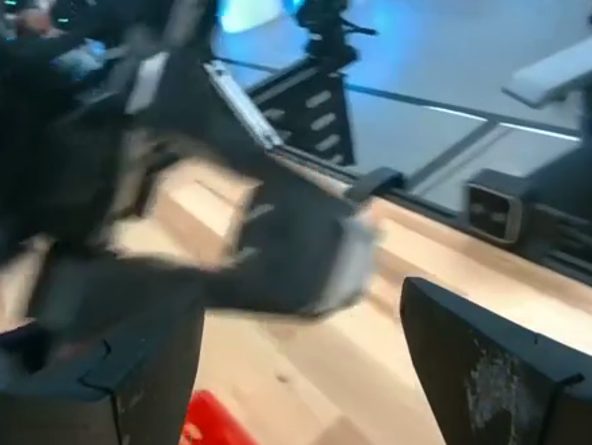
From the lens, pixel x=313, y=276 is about 11.8 cm away.
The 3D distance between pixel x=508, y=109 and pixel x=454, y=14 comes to 164.6 cm.
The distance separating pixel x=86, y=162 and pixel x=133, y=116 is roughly 2.2 cm.
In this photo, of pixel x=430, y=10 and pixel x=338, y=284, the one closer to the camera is pixel x=338, y=284.
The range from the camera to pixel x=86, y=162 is 13.3 cm.
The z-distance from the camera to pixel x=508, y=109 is 212.2 cm.
